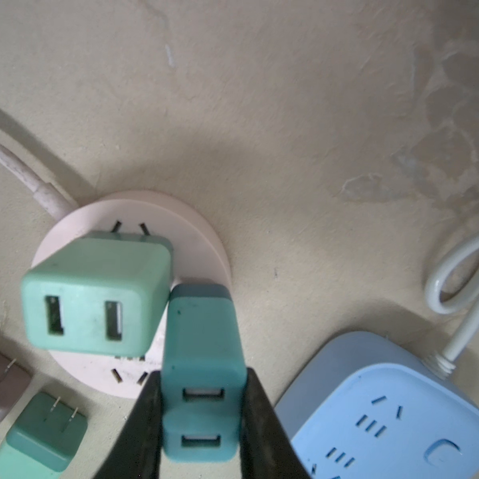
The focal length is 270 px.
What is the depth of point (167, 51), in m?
0.128
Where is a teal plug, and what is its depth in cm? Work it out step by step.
Position in the image: (203, 360)
Opposite edges: (162, 372), (247, 373)
Size in the image = sqrt((247 - 162)^2 + (373 - 372)^2) = 85 px
Actual size ≈ 2.5 cm
Depth = focal length * actual size / size in the image = 270 * 2.5 / 85 = 7.9 cm
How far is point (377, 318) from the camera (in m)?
0.159
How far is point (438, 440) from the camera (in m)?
0.143
